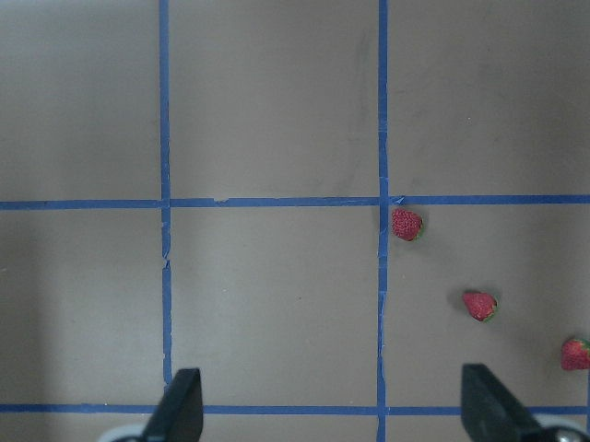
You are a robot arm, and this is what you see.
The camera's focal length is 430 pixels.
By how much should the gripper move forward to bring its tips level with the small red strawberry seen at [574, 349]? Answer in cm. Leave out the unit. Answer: 29.6
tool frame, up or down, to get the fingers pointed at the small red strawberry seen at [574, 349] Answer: down
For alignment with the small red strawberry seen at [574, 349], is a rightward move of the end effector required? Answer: yep
